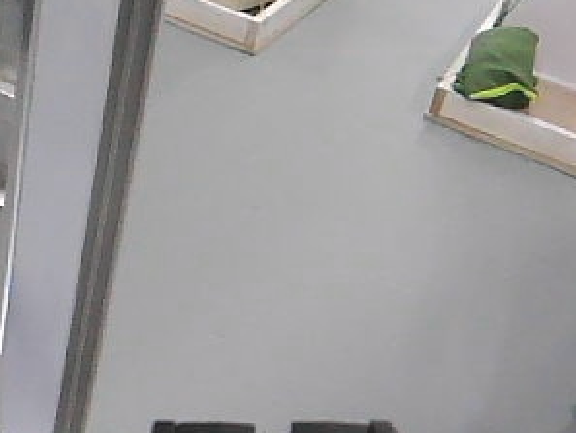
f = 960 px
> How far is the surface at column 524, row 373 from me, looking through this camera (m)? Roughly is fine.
The surface at column 524, row 373 sits about 1.77 m away.
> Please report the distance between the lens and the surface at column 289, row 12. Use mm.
Depth: 2867 mm.
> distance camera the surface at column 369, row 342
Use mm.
The depth is 1740 mm.
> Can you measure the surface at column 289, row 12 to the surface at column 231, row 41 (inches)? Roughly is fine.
Straight line: 11 in.
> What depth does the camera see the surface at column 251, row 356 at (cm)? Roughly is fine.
Roughly 163 cm.
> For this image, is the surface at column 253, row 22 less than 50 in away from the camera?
no
